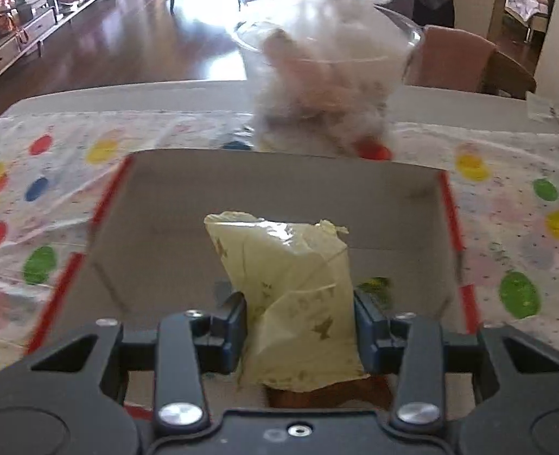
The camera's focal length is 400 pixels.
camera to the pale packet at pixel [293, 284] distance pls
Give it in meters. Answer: ~0.127 meters.
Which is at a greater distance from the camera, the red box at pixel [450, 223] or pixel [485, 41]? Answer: Pixel [485, 41].
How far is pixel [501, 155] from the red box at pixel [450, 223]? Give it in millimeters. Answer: ~294 millimeters.
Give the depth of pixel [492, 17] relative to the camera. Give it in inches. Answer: ~69.7 inches.
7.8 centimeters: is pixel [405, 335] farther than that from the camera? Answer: Yep.
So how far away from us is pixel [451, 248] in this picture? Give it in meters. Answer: ~0.271 meters.
